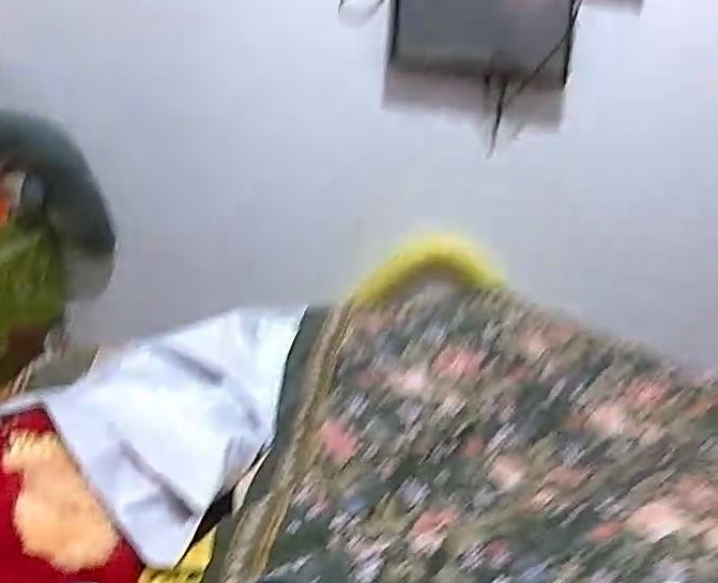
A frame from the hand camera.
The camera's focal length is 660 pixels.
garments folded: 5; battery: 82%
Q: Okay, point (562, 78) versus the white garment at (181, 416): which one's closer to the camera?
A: The white garment at (181, 416).
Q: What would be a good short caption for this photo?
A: Blurry view of floral fabric
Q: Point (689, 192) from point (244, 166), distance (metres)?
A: 1.12 meters.
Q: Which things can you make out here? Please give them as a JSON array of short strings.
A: ["floral fabric", "white cloth", "red and peach item", "yellow curved object", "dark rectangular object", "dark green rounded object", "pale wall or floor"]
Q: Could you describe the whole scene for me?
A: A dark floral fabric fills the lower right, with a white cloth and something red and peach to its left. A yellow curved object shows at the fabric's upper edge, and a dark rectangular object with thin cords is near the top against a pale surface. The picture is tilted and blurred.
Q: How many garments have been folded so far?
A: 5 garments have been folded so far.
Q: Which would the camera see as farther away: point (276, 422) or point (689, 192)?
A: Point (689, 192).
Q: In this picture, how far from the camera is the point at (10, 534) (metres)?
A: 0.48 meters.
